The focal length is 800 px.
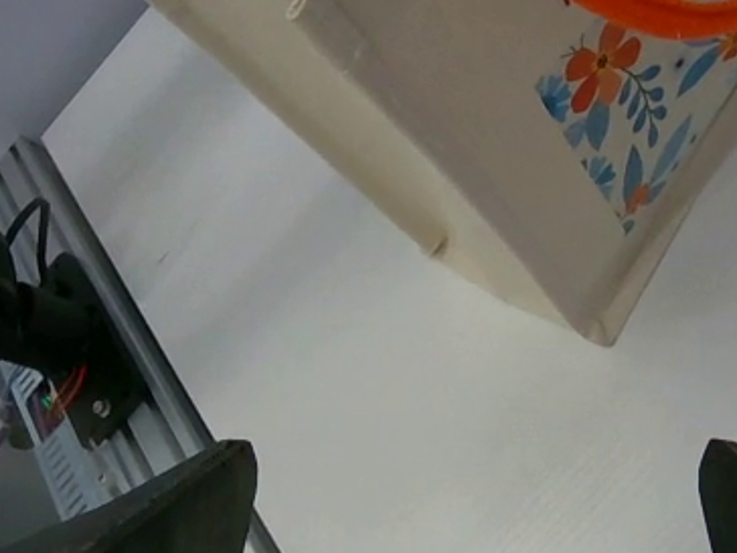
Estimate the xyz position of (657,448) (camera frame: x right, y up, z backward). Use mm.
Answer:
(148, -88, -386)

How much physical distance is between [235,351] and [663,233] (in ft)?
1.037

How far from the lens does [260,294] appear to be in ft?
1.975

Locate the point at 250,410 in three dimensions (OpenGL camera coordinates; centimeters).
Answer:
(-8.1, -9.3, -56.1)

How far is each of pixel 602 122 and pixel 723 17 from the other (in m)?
0.074

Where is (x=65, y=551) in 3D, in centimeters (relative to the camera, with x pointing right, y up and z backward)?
(-3.6, -3.3, -9.6)

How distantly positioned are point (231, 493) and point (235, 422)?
1.422ft

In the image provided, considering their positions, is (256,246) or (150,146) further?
(150,146)

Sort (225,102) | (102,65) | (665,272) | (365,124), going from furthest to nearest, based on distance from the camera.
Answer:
(102,65) → (225,102) → (665,272) → (365,124)

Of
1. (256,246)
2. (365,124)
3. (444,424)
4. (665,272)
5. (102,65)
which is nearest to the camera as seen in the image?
(365,124)

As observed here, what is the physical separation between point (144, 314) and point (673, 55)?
464mm

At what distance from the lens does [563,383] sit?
1.415 ft

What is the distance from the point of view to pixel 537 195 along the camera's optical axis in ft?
1.155

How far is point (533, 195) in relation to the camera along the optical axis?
1.149 feet

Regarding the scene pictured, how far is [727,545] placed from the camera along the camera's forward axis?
124 mm

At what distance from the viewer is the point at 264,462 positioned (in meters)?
0.535

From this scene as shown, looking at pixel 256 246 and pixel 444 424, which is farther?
pixel 256 246

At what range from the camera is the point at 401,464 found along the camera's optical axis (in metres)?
0.471

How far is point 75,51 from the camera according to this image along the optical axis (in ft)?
2.905

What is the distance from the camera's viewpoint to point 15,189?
0.866m

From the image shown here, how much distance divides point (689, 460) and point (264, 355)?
30.9cm

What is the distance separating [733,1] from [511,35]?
88mm
